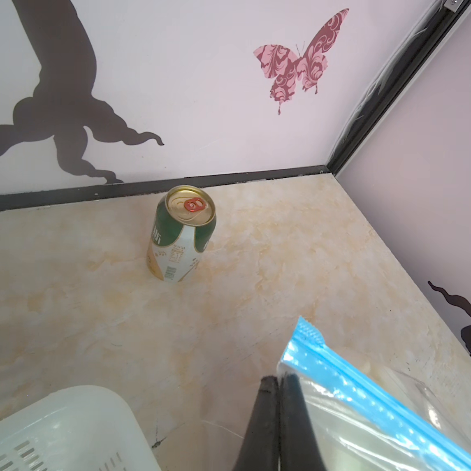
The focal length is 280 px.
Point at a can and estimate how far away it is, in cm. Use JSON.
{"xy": [185, 218], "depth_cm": 28.8}
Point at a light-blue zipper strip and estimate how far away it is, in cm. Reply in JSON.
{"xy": [309, 355], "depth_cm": 9.0}
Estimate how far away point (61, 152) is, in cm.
35.5
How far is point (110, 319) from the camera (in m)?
0.307
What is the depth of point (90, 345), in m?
0.286
